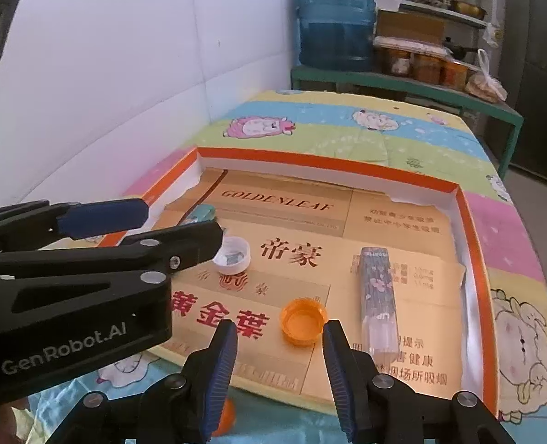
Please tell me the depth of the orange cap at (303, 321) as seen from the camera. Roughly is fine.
173 mm
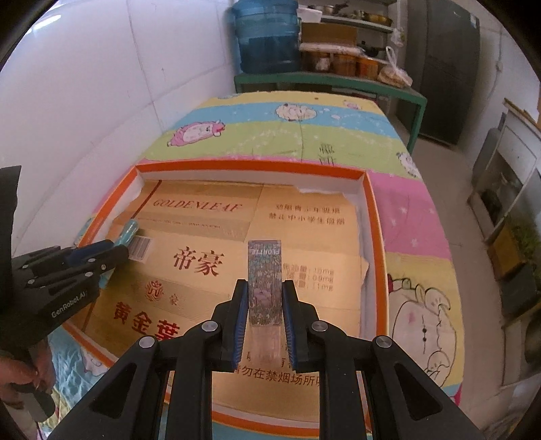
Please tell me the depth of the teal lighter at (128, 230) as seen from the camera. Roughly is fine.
188 mm
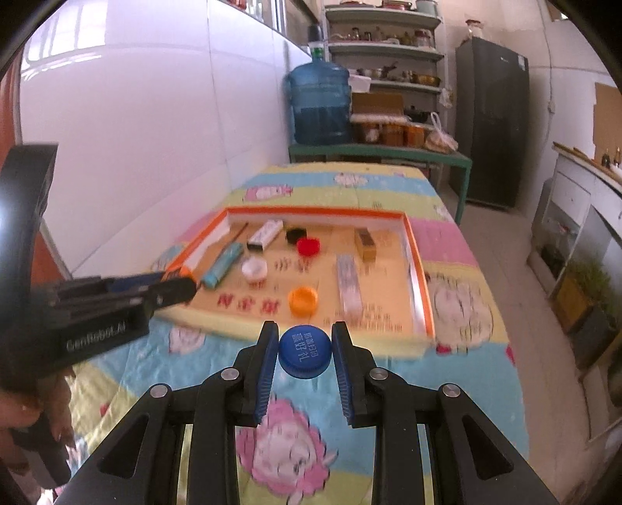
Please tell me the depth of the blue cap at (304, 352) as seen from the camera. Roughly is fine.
118 mm
